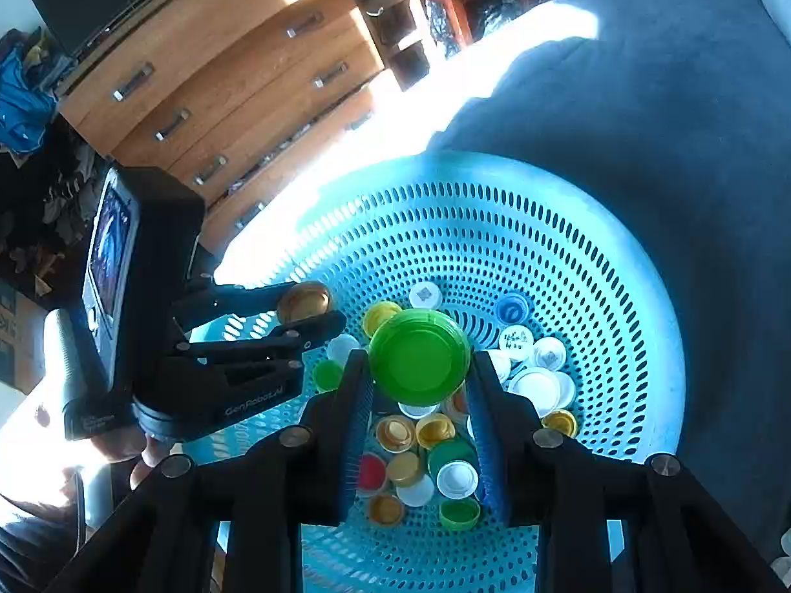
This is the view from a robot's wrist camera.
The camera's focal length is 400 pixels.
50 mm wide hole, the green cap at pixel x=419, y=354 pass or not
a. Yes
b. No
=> a. Yes
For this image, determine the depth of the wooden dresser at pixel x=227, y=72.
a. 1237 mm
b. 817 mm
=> b. 817 mm
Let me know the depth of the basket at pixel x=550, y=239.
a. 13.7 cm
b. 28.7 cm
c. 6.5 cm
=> b. 28.7 cm
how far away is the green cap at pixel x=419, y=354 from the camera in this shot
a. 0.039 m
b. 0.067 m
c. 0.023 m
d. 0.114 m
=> d. 0.114 m
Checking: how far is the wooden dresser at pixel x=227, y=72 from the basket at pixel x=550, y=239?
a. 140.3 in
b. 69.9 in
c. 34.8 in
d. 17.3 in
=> c. 34.8 in
